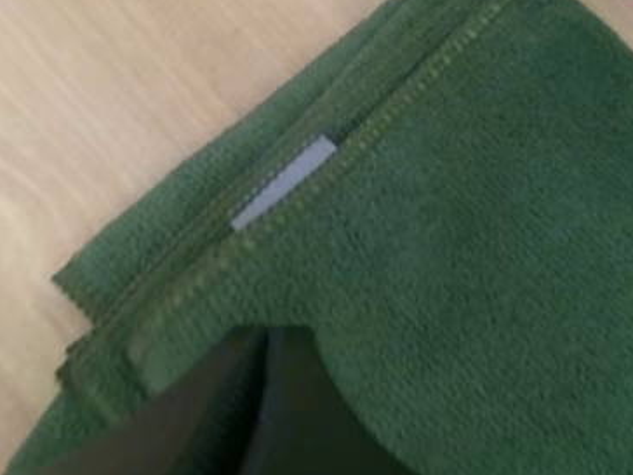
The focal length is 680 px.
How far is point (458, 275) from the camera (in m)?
0.161
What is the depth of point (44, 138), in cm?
17.7
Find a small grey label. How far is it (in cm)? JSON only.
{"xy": [322, 145], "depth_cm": 16.6}
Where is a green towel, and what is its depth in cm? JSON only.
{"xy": [566, 301], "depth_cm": 16.5}
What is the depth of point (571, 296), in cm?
16.6
